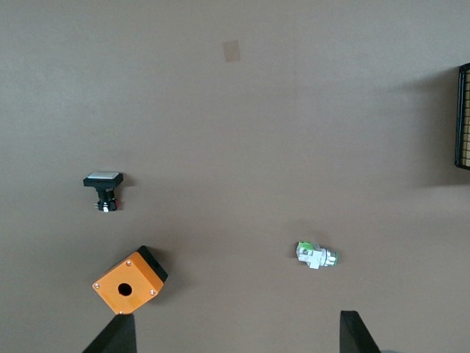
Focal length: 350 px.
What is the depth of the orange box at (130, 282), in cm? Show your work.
Real size ≈ 7.2 cm
Endpoints: (118, 264), (145, 302)
Size in the image = √((145 - 118)² + (302 - 264)²) = 47 px
Distance from the camera = focal length × real size / size in the image = 350 × 7.2 / 47 = 53.6 cm
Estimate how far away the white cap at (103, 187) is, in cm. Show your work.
Real size ≈ 6.5 cm
Endpoints: (103, 171), (103, 211)
Size in the image = 211 - 171 = 40 px
Distance from the camera = focal length × real size / size in the image = 350 × 6.5 / 40 = 56.9 cm
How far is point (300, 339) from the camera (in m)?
0.622
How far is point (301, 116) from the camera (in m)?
0.540
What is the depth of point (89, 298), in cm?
60.6
